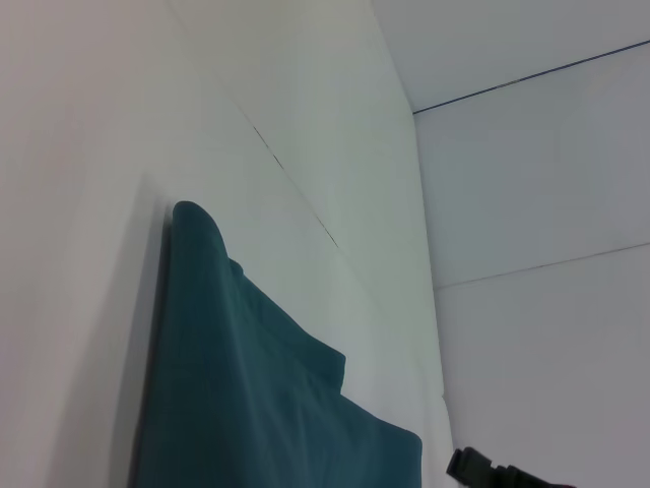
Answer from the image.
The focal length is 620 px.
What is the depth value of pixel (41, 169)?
9.0 inches.
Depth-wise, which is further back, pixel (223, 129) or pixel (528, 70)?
Pixel (528, 70).
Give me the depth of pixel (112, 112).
11.0 inches.
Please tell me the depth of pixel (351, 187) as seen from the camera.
26.1 inches.
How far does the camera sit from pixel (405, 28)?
41.3 inches.
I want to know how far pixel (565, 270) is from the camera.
37.5 inches.
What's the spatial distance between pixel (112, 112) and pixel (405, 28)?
33.9 inches.
